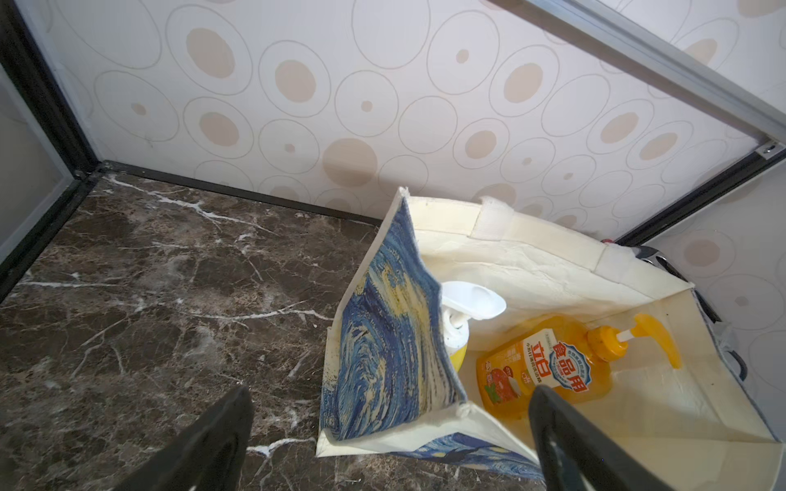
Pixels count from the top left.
Is it wrong to say the yellow cap at (x=610, y=348) isn't to the right of the white pump at (x=470, y=300)?
Yes.
Imagine a barrier running down the left edge of the frame. Which would be nearer to it sideways, the yellow cap at (x=610, y=348) or the white pump at (x=470, y=300)?
The white pump.
If the photo were flipped vertically, which side would the big yellow bottle at (x=563, y=353) be on, left or right?
Right.
Which way should the shopping bag at (x=683, y=418) be pushed to move it toward the middle of the photo, left or right?
Left.
